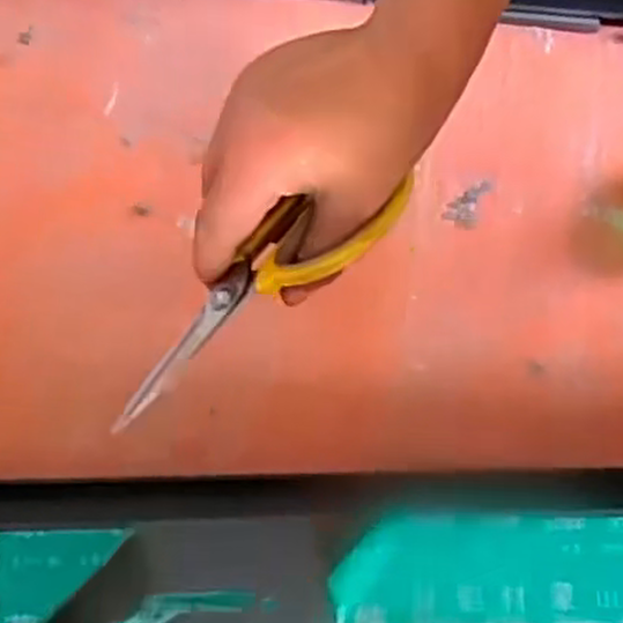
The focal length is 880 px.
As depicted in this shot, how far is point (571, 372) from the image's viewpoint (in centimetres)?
51.7

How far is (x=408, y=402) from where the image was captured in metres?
0.52

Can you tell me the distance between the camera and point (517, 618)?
0.37 meters

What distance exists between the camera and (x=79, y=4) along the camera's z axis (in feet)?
1.93

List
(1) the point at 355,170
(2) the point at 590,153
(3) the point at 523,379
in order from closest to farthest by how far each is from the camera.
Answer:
(1) the point at 355,170 → (3) the point at 523,379 → (2) the point at 590,153

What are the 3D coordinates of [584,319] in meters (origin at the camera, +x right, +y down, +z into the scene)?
(0.165, 0.004, 0.529)

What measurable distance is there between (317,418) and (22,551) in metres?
0.19

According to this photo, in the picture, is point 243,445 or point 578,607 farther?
point 243,445

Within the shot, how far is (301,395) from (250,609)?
6.60 inches

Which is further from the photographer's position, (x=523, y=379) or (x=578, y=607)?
(x=523, y=379)

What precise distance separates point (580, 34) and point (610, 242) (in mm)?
155

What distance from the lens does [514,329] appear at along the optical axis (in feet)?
1.72

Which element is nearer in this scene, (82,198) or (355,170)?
(355,170)

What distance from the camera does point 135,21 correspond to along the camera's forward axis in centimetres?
58.5

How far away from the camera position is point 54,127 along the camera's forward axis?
573 mm

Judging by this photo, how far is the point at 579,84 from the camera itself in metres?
0.58

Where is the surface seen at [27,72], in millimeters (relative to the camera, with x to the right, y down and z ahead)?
(-191, -162, 584)

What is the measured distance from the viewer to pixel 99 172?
56.4 cm

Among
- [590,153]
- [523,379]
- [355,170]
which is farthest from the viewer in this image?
[590,153]

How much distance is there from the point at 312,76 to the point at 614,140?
0.31 metres

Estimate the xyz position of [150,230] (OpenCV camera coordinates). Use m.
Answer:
(-0.098, -0.051, 0.541)

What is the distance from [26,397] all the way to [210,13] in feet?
0.91

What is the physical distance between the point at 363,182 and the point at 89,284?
0.24m
